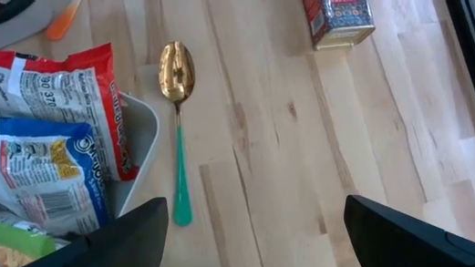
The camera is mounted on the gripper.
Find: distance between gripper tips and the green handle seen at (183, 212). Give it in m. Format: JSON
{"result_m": 0.232}

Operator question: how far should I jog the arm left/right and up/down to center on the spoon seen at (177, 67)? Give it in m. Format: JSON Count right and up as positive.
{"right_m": -0.075, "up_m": 0.037}

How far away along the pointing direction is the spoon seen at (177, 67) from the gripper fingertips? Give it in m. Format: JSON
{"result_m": 0.244}

